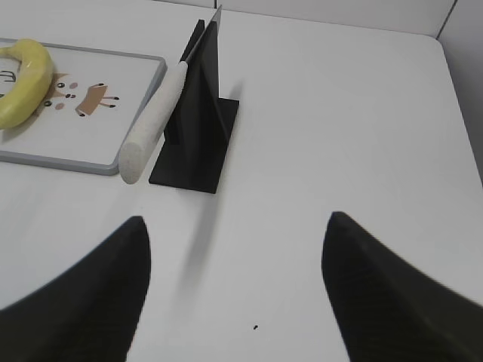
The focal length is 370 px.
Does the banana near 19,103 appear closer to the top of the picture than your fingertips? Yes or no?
Yes.
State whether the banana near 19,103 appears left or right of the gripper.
That's left.
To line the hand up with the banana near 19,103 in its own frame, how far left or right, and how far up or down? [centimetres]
The gripper should go 25.5 cm left and 4.2 cm down.
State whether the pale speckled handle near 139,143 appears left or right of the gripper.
That's left.
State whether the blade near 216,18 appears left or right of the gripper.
That's left.
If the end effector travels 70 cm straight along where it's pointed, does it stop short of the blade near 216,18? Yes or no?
no
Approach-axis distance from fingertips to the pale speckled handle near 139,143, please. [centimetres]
14.6 cm ahead.
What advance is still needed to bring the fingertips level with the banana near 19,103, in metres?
Around 0.343 m to go.
